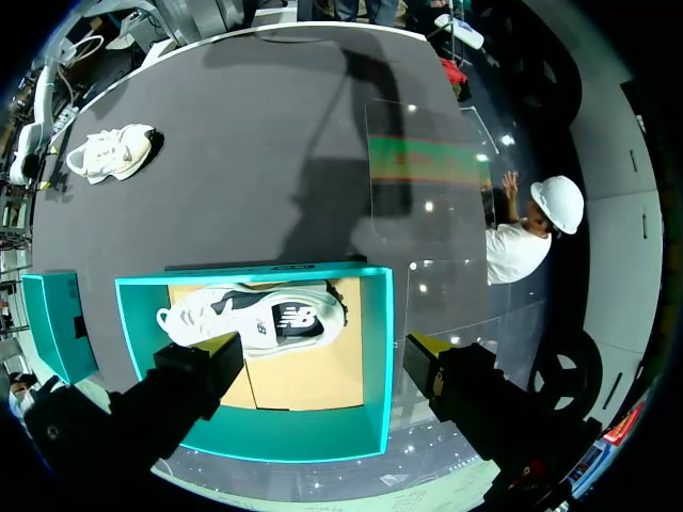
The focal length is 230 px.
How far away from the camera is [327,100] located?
14.34 inches

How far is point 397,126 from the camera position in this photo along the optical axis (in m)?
0.378

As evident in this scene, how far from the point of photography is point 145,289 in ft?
0.895

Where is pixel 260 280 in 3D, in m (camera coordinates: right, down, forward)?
(-0.076, 0.025, 0.225)

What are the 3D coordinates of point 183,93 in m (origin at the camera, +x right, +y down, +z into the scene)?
(-0.350, -0.376, 0.331)

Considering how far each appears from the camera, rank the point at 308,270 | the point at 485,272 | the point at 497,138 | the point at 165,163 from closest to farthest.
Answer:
the point at 308,270, the point at 165,163, the point at 485,272, the point at 497,138

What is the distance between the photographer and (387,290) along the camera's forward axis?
241mm

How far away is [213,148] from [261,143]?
9.6 cm

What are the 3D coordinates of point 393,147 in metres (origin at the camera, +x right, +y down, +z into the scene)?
(0.110, -0.201, 0.378)

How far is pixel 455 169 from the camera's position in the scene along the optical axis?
392 mm

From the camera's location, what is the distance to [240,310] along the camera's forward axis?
26.3 centimetres

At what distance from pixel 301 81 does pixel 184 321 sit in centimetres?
48.8

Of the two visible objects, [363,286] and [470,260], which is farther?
[470,260]

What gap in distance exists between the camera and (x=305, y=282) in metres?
0.305

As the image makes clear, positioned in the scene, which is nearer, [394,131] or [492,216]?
[394,131]

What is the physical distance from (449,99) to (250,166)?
1.561ft

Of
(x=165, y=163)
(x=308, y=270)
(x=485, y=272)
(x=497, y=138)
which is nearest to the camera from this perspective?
(x=308, y=270)

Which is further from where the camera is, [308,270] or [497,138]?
[497,138]

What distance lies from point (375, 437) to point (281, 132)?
0.548 metres

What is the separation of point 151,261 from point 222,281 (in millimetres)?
268

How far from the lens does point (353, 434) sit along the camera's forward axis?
11.54 inches

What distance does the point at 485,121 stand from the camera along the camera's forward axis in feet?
4.242

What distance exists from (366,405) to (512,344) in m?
1.807
